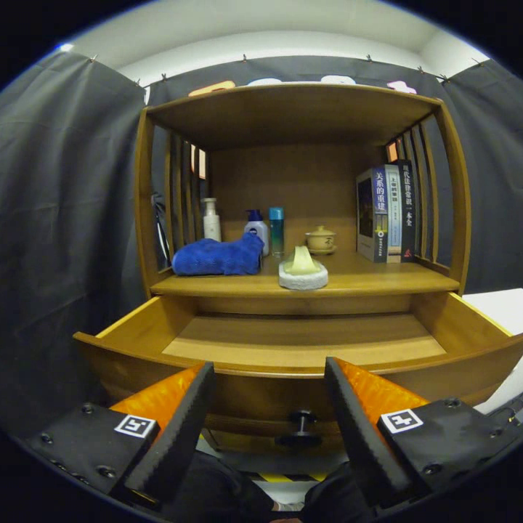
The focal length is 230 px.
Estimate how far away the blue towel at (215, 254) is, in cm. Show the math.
Real size ≈ 17.4 cm
Edge pixels: (174, 255), (262, 253)
Apparent size = sqrt((262 - 174)^2 + (255 - 253)^2) = 88 px
Depth = focal length * real size / apparent size = 230 * 17.4 / 88 = 45.5 cm
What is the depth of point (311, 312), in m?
0.483
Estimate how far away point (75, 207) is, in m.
0.628
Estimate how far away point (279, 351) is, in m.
0.357
